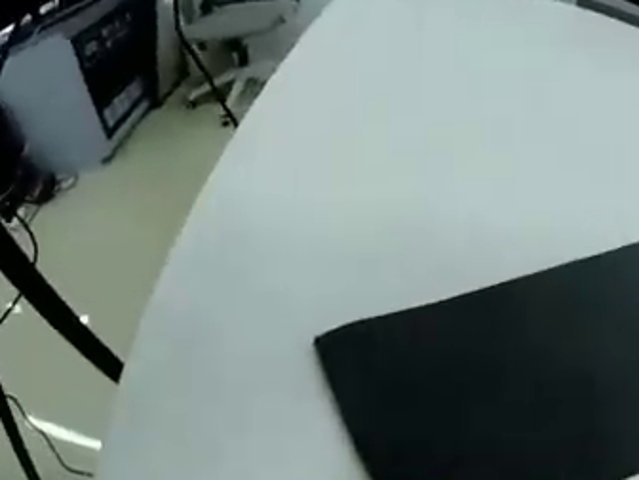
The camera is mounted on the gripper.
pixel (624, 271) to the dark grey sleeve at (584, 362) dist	6.9 cm
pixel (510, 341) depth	14.7 cm
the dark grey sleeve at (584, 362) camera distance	13.4 cm
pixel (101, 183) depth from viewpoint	167.8 cm
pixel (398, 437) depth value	12.5 cm
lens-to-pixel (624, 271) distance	16.6 cm
